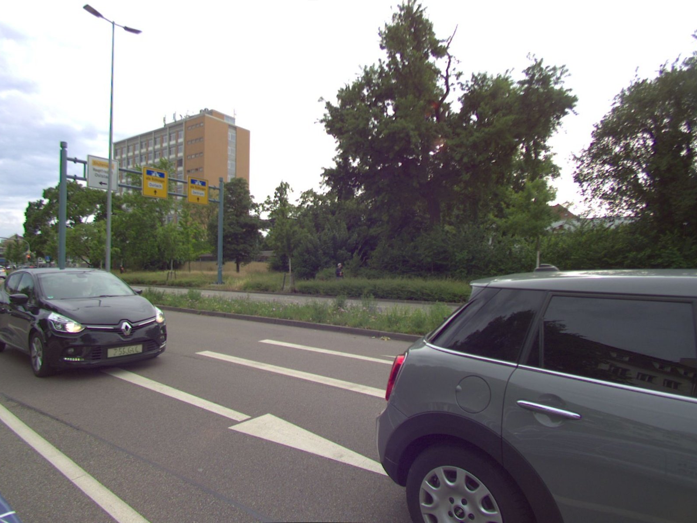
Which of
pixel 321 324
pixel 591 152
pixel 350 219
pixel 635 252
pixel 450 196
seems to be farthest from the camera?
pixel 350 219

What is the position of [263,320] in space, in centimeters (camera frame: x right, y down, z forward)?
(-213, 142, 1067)

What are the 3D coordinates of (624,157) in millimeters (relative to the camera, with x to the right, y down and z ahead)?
(14150, -5231, 23553)

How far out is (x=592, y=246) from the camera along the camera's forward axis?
22802 mm

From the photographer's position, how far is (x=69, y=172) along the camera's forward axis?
22.4 metres

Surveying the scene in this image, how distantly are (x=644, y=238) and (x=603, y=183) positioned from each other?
314 centimetres

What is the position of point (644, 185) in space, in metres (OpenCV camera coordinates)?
(14.17, -3.56, 22.05)

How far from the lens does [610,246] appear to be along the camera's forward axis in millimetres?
21318

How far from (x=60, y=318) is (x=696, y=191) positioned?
927 inches

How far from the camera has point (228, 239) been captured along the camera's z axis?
46.8 metres

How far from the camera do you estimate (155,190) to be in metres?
26.3

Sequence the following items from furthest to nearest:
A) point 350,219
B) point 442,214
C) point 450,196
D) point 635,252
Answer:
point 350,219 → point 442,214 → point 450,196 → point 635,252

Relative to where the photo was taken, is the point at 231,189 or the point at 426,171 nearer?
the point at 426,171

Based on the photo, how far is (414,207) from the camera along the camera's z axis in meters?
36.6

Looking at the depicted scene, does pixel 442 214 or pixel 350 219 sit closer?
pixel 442 214

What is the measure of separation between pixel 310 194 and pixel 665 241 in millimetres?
30197

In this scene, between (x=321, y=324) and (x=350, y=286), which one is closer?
(x=321, y=324)

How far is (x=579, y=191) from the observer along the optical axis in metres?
25.1

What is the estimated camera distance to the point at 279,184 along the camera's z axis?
51.1 metres

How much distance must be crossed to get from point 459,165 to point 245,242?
92.9 feet

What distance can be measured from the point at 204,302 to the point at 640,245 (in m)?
20.1

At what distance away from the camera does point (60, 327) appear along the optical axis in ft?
18.3

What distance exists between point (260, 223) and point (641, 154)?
3477 centimetres
